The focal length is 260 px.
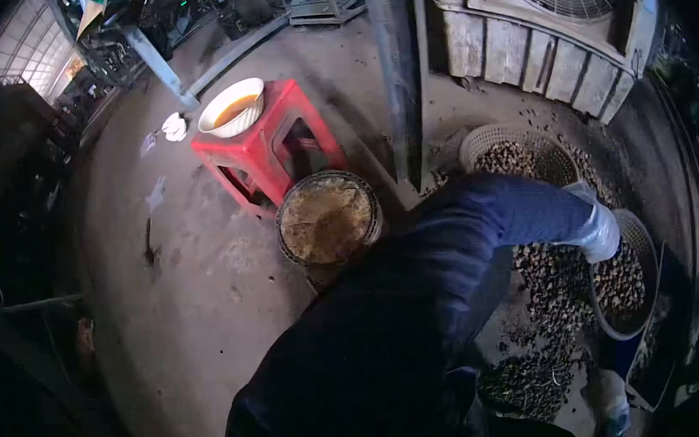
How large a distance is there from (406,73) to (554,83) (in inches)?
33.62

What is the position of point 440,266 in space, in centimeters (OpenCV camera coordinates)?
(7.8, 4.0, 20.7)

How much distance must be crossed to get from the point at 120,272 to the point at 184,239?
2.033ft

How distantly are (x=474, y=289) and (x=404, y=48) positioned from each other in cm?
49.9

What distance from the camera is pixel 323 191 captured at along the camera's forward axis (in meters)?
0.629

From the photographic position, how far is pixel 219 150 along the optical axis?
605mm

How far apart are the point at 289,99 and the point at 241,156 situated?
20.5cm

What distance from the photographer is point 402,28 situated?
41.5 cm

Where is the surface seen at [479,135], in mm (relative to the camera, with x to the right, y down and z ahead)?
(479, -305, 820)

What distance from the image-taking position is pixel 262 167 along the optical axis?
2.106ft

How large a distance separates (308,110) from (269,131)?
16.8 cm

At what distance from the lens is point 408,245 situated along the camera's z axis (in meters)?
0.208

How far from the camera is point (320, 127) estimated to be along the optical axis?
810 mm

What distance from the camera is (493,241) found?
9.30 inches

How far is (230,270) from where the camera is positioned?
3.304 ft

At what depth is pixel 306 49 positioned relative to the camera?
168.0cm

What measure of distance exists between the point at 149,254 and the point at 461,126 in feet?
5.859

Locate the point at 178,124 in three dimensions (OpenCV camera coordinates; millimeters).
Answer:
(-1264, -712, 1513)
